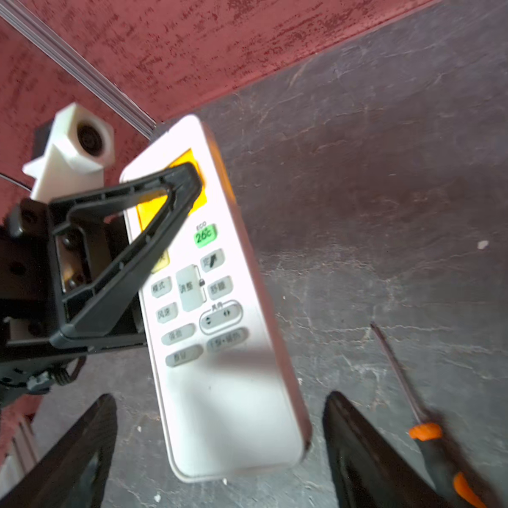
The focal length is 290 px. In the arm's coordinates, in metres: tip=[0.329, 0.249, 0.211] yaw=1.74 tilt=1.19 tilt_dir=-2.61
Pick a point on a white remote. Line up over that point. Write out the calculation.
White remote: at (223, 351)
Spot straight below the gripper: (221, 410)
Offset right in the image: about 0.005 m
Offset up in the image: about 0.016 m
Image right, in the arm's axes = (cos(yaw), sin(yaw)) = (cos(1.74), sin(1.74)) = (-0.168, 0.986)
Image up, in the arm's axes = (-sin(yaw), cos(yaw)) = (-0.986, -0.168)
Move = offset right * image right + offset up * image up = 0.005 * (-0.168, 0.986) + 0.016 * (-0.986, -0.168) = (-0.017, 0.002) m
Target = tip + move = (0.329, 0.249) + (-0.017, 0.002) = (0.312, 0.251) m
Distance to move = sqrt((-0.017)^2 + 0.002^2) = 0.017 m
Lined up to begin with (within 0.02 m)? 0.017 < 0.02, so yes
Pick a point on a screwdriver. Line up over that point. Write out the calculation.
Screwdriver: at (430, 439)
Spot straight below the gripper: (221, 410)
Offset right in the image: about 0.029 m
Offset up in the image: about -0.007 m
Image right, in the arm's axes = (cos(yaw), sin(yaw)) = (cos(1.74), sin(1.74)) = (-0.168, 0.986)
Image up, in the arm's axes = (-sin(yaw), cos(yaw)) = (-0.986, -0.168)
Move = offset right * image right + offset up * image up = 0.029 * (-0.168, 0.986) + (-0.007) * (-0.986, -0.168) = (0.002, 0.030) m
Target = tip + move = (0.329, 0.249) + (0.002, 0.030) = (0.331, 0.279) m
Distance to move = sqrt(0.002^2 + 0.030^2) = 0.030 m
Lined up to begin with (within 0.02 m)? 0.030 >= 0.02, so no
